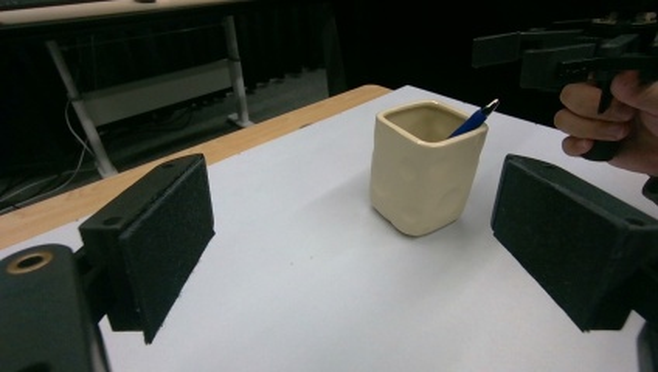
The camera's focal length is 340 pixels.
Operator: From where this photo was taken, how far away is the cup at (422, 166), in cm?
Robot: That's 28.2cm.
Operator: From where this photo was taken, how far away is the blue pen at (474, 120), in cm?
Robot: That's 29.9cm.
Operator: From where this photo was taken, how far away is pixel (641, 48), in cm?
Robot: That's 21.7cm.
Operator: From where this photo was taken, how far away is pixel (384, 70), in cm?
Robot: That's 139.1cm.
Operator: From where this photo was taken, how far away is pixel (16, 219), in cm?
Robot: That's 39.3cm.
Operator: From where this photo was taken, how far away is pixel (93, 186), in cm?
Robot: That's 44.7cm.
